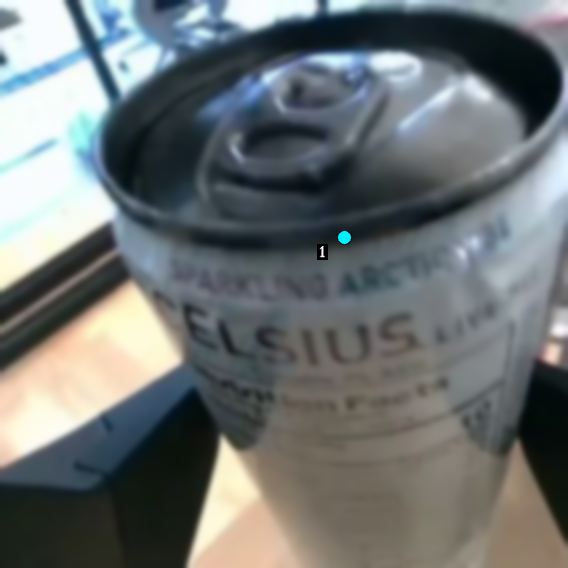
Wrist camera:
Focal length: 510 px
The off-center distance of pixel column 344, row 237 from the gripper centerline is 0.9 cm to the left.
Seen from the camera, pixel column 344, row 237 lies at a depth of 4.8 cm.
